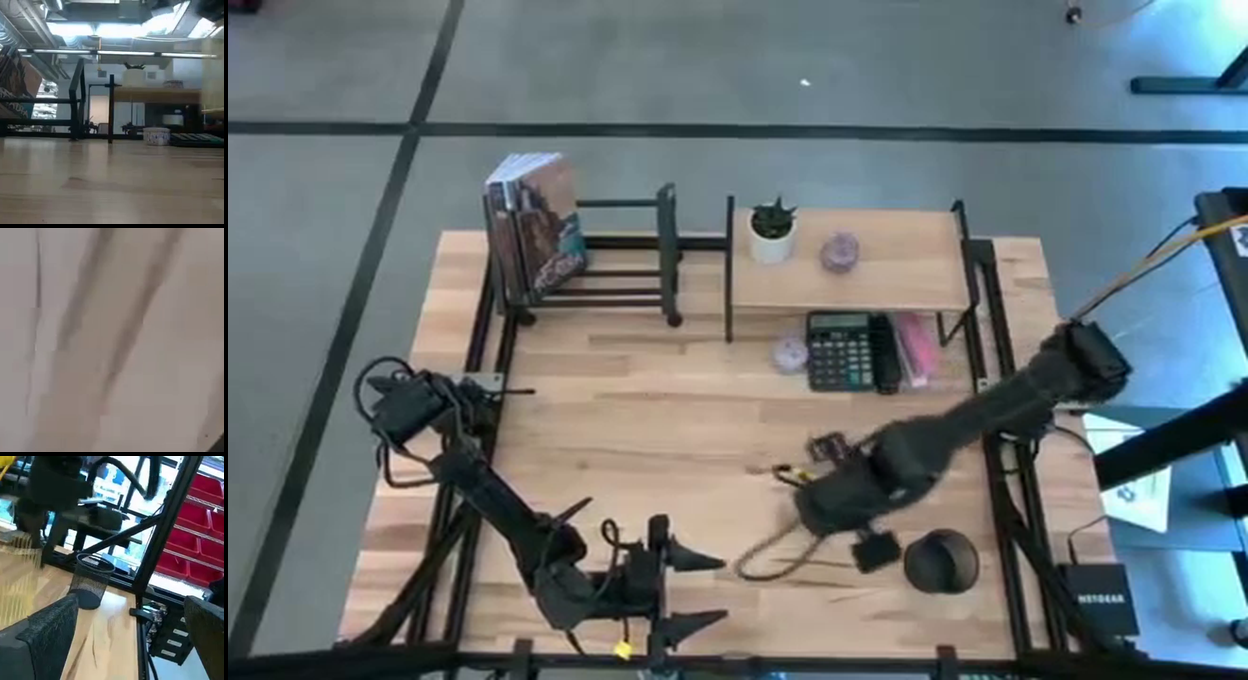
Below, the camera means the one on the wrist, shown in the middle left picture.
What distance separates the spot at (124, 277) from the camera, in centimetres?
23.0 centimetres, roughly.
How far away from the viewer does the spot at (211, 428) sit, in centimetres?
Roughly 22.9 centimetres.
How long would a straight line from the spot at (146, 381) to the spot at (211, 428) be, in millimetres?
It comes to 43 millimetres.
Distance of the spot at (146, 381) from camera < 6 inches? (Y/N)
N
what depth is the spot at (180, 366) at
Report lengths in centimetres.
Roughly 22.8 centimetres from the viewpoint.
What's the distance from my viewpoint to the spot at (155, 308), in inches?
The spot at (155, 308) sits about 9.0 inches away.
